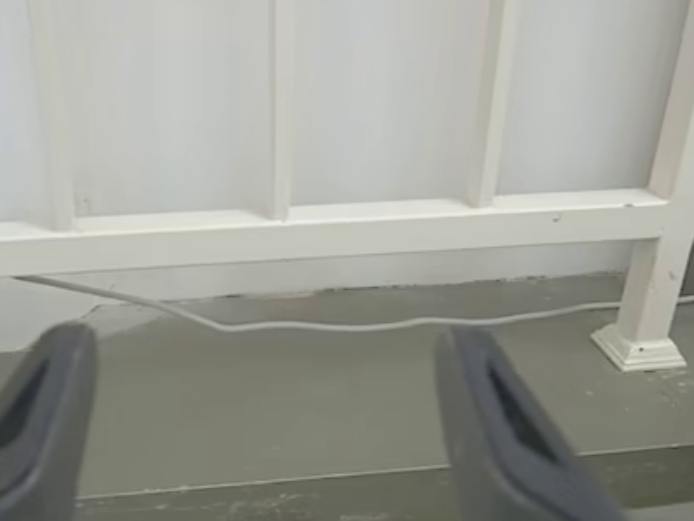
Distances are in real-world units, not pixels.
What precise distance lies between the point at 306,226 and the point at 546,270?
0.458m

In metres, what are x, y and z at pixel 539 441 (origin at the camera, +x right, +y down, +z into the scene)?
(0.020, 0.019, 0.092)

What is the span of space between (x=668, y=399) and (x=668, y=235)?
163 millimetres

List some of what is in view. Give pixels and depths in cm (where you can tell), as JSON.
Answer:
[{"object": "thin white cable", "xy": [411, 322]}, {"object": "white railing", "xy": [691, 208], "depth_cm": 87.1}]

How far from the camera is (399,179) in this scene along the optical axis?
1051 millimetres

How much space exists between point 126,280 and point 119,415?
20.7 cm

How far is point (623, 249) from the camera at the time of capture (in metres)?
1.139

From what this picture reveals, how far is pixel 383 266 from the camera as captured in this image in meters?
1.070

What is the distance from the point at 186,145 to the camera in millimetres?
983

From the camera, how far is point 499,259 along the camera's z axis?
1.106 metres

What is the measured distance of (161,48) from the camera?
92.7 centimetres

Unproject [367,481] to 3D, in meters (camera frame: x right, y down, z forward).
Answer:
(0.018, 0.195, 0.754)

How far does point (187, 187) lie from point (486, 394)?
932 mm

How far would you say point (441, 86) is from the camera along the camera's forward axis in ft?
3.320

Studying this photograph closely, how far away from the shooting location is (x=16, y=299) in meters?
0.906
